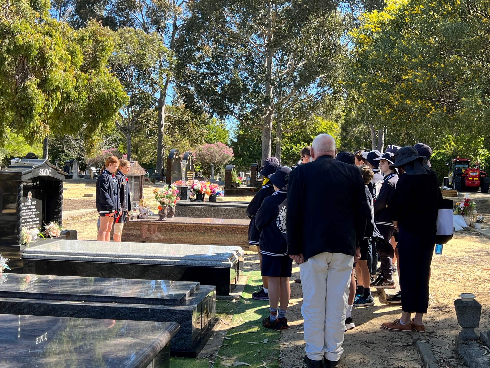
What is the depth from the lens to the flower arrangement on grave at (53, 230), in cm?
736.3
